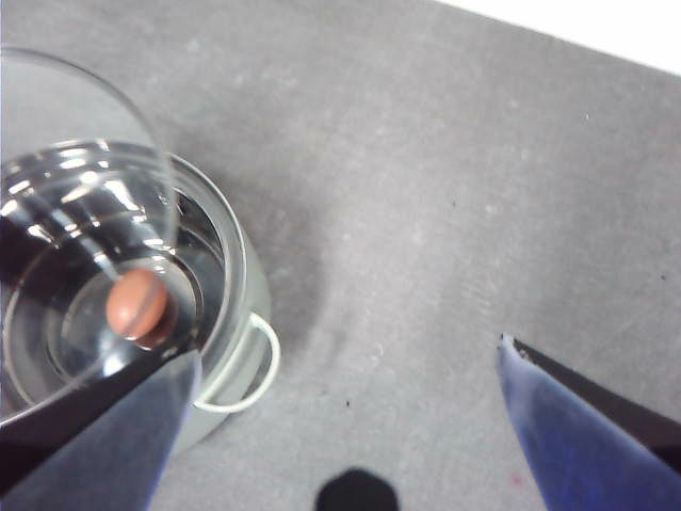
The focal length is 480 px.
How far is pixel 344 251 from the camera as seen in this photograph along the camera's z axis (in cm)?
49.6

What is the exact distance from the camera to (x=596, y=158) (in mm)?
542

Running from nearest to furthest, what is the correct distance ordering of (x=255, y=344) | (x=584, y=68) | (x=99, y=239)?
(x=255, y=344), (x=99, y=239), (x=584, y=68)

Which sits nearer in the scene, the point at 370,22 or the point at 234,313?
the point at 234,313

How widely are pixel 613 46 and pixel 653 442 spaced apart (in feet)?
2.220

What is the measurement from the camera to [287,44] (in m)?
0.602

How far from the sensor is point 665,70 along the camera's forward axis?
593 millimetres

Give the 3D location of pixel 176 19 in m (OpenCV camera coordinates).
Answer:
(-0.209, -0.300, 0.617)

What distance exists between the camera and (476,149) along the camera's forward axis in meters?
0.545

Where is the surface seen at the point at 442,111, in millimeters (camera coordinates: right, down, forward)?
(121, -170, 565)

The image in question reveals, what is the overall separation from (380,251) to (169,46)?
0.372 metres

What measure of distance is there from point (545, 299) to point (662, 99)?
1.028ft

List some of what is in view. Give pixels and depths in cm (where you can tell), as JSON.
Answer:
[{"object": "glass lid", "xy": [96, 127]}, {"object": "reddish-brown egg", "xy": [140, 304], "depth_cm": 38.8}, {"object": "pot", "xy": [250, 309], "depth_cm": 34.5}]

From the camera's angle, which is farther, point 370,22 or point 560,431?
point 370,22

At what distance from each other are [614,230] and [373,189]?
0.850ft

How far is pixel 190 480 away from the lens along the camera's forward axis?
0.078m

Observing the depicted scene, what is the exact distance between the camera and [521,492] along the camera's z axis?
0.077 meters

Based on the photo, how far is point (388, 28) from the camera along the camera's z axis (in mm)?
615
